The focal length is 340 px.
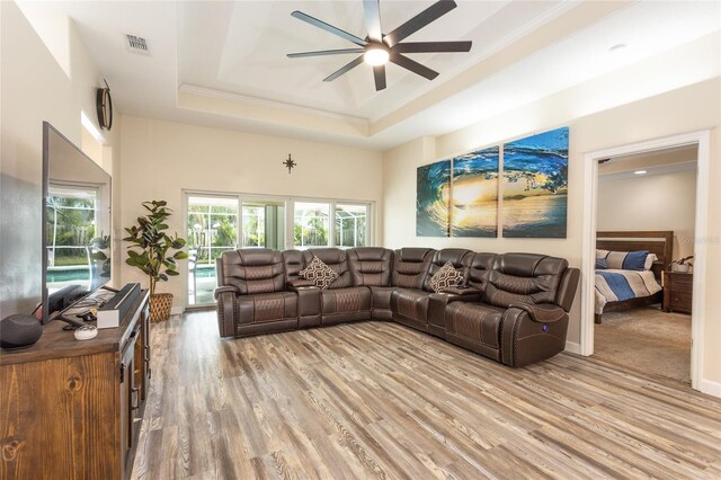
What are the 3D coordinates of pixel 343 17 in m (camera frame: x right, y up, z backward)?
(-0.17, 2.15, -3.28)

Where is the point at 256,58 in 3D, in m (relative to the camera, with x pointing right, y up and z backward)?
(-1.22, 2.13, -3.98)

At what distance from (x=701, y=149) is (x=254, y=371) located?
13.7 feet

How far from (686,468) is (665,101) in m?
2.82

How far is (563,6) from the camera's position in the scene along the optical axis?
2836 mm

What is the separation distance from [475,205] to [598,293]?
2.07 meters

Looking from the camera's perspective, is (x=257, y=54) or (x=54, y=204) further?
(x=257, y=54)

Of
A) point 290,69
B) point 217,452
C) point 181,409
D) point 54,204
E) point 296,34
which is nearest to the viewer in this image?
point 54,204

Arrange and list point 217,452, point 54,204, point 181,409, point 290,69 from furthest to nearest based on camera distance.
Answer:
point 290,69, point 181,409, point 217,452, point 54,204

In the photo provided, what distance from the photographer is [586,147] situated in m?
3.56

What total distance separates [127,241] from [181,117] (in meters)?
1.97

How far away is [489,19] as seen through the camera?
10.4 ft

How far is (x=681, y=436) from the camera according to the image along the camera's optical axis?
211cm

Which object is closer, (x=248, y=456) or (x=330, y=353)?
(x=248, y=456)

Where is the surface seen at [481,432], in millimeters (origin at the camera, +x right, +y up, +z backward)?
(764, -1212, -2143)

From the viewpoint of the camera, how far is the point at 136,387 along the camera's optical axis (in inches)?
82.1

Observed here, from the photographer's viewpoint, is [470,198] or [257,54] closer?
[257,54]

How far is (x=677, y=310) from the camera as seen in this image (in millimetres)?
5277

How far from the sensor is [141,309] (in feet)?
7.25

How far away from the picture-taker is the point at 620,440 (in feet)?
6.82

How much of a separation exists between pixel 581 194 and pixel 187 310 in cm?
564

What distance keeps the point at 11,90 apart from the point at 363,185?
5.51 meters

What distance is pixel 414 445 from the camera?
6.59 feet
